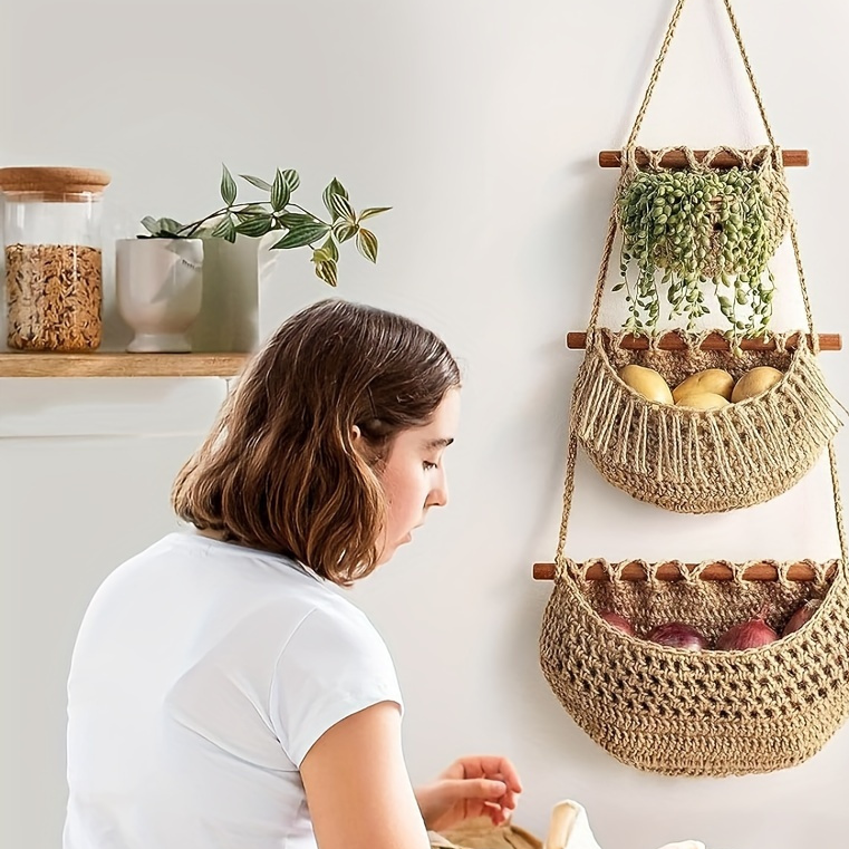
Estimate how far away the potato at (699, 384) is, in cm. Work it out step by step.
Opposite edges: (673, 389), (733, 386)
Actual span ≈ 6.6 cm
Span in pixels = √((733 - 673)² + (389 - 386)²) = 60 px
Focal length ≈ 3210 px
Depth = focal length × actual span / span in pixels = 3210 × 6.6 / 60 = 353.1 cm
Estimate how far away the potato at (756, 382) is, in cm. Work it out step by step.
Opposite edges: (730, 402), (779, 370)
Actual span ≈ 6.3 cm
Span in pixels = √((779 - 730)² + (402 - 370)²) = 59 px
Depth = focal length × actual span / span in pixels = 3210 × 6.3 / 59 = 342.8 cm
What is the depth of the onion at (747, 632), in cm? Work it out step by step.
Opposite edges: (716, 647), (774, 628)
Actual span ≈ 6.7 cm
Span in pixels = √((774 - 716)² + (647 - 628)²) = 61 px
Depth = focal length × actual span / span in pixels = 3210 × 6.7 / 61 = 352.6 cm
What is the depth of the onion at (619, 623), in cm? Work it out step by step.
Opposite edges: (601, 614), (634, 633)
Actual span ≈ 4.2 cm
Span in pixels = √((634 - 601)² + (633 - 614)²) = 38 px
Depth = focal length × actual span / span in pixels = 3210 × 4.2 / 38 = 354.8 cm
